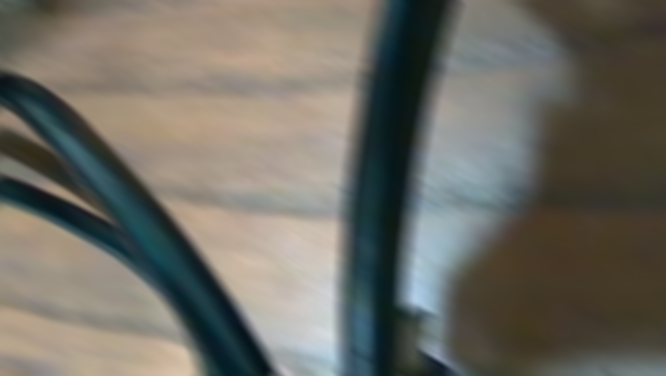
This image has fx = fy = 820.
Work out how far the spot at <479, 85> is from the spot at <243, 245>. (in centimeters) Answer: 4.3 cm
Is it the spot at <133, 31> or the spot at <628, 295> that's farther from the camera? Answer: The spot at <133, 31>
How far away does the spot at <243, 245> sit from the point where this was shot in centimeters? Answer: 12.0 cm
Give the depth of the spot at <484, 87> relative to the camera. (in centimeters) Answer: 9.7 cm
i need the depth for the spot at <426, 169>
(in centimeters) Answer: 10.3 cm
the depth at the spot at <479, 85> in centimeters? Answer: 9.7 cm
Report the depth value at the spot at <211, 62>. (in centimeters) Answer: 11.4 cm
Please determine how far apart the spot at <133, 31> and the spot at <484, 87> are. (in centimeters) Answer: 5.2 cm
